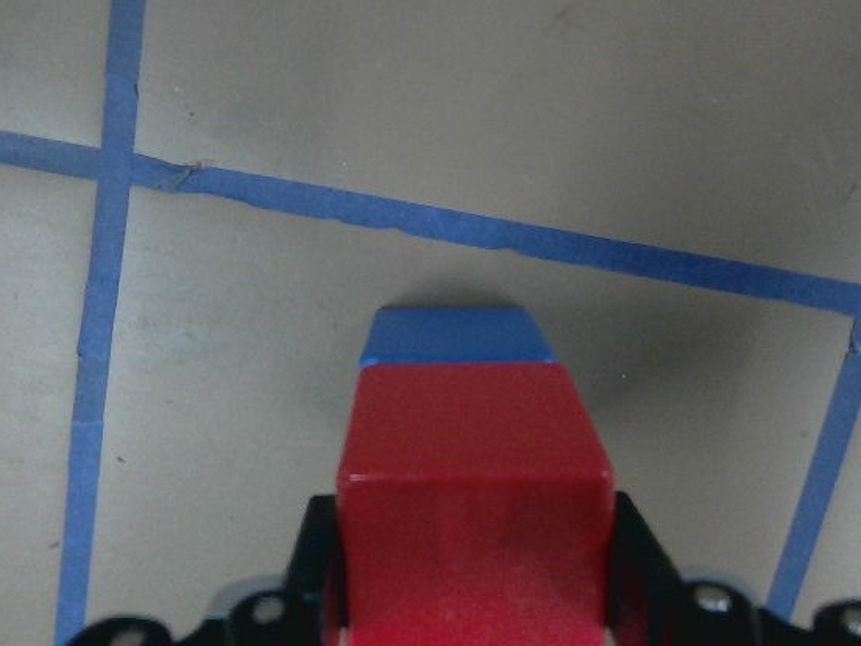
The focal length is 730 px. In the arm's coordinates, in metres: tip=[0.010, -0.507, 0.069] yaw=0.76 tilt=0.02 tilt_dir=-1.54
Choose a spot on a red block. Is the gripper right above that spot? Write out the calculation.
Red block: pixel (478, 493)
Where the gripper would land: (466, 532)
Error right in the picture ≈ 0.001 m
Error up in the picture ≈ 0.020 m
Picture right, in the arm's axes = (cos(yaw), sin(yaw)) = (cos(0.76), sin(0.76)) = (0.725, 0.689)
Picture up, in the arm's axes = (-sin(yaw), cos(yaw)) = (-0.689, 0.725)
Move = error right × picture right + error up × picture up = 0.001 × (0.725, 0.689) + 0.020 × (-0.689, 0.725) = (-0.013, 0.015) m
Goal = tip + move = (0.010, -0.507) + (-0.013, 0.015) = (-0.003, -0.492) m
Length of the move = √((-0.013)² + 0.015²) = 0.01985 m
Lined up (within 0.02 m)? 0.01985 < 0.02, so yes
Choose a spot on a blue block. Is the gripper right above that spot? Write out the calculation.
Blue block: pixel (407, 334)
Where the gripper would land: (466, 532)
Error right in the picture ≈ -0.014 m
Error up in the picture ≈ 0.035 m
Picture right, in the arm's axes = (cos(yaw), sin(yaw)) = (cos(0.76), sin(0.76)) = (0.725, 0.689)
Picture up, in the arm's axes = (-sin(yaw), cos(yaw)) = (-0.689, 0.725)
Move = error right × picture right + error up × picture up = -0.014 × (0.725, 0.689) + 0.035 × (-0.689, 0.725) = (-0.034, 0.016) m
Goal = tip + move = (0.010, -0.507) + (-0.034, 0.016) = (-0.024, -0.491) m
Length of the move = √((-0.034)² + 0.016²) = 0.038 m
Lined up (within 0.02 m)? 0.038 ≥ 0.02, so no
